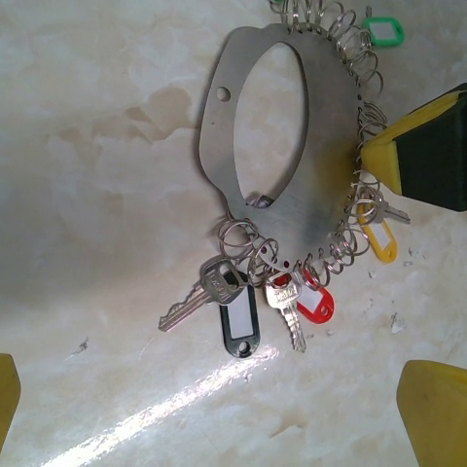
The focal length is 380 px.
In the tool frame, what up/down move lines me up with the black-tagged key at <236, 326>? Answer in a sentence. For the arm to point straight at the black-tagged key at <236, 326>, its up/down shift in the gripper's own frame is 6.7 cm down.
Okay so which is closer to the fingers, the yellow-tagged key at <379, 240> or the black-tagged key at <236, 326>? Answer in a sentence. Comparing distances from the fingertips to the yellow-tagged key at <379, 240> and to the black-tagged key at <236, 326>, the shorter one belongs to the black-tagged key.
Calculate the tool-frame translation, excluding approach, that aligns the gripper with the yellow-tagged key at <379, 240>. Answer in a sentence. To line the gripper up with the yellow-tagged key at <379, 240> in its own frame, it should move 12.2 cm to the right and 5.0 cm down.
